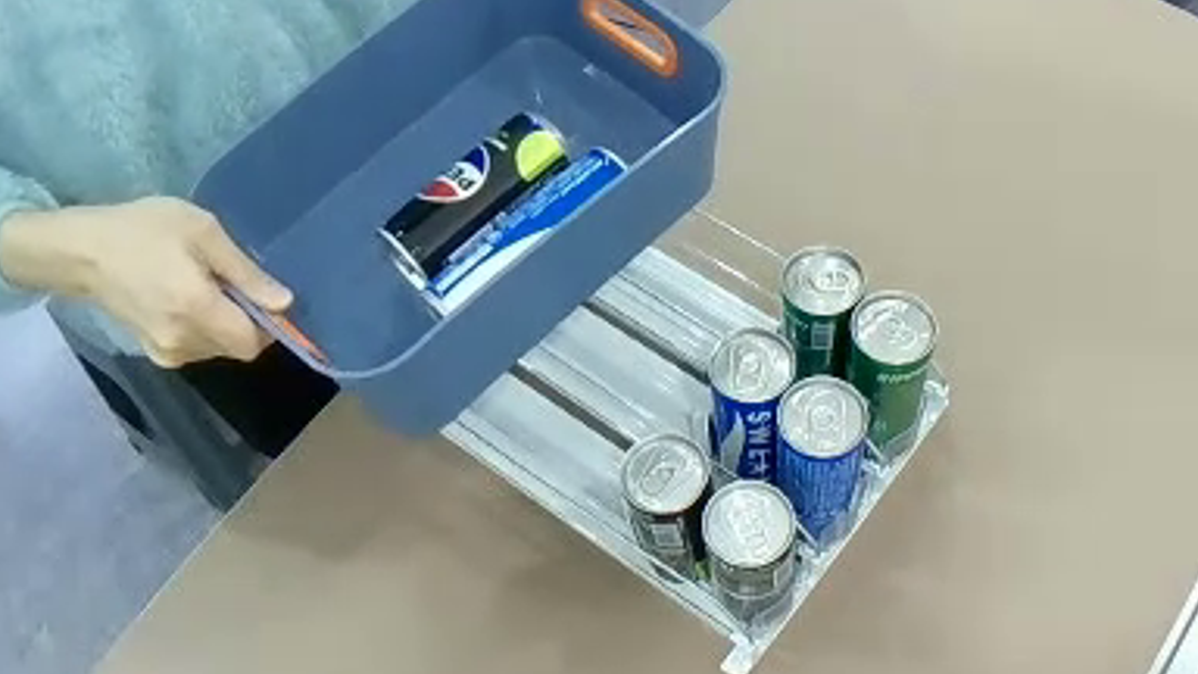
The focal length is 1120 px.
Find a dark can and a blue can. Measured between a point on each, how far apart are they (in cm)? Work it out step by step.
Dark can: at (890, 351), depth ≈ 64.9 cm
Blue can: at (822, 419), depth ≈ 62.8 cm
Offset in the image plane ≈ 5.9 cm
Depth offset = 64.9 − 62.8 = 2.1 cm
Straight-line distance = √(offset in the image plane² + depth offset²) = √(5.9² + 2.1²) = 6.3 cm
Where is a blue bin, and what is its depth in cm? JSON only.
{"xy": [531, 32], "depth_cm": 73.4}
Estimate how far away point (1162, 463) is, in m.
0.757
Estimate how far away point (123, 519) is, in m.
1.762
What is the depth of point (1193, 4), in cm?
222.3
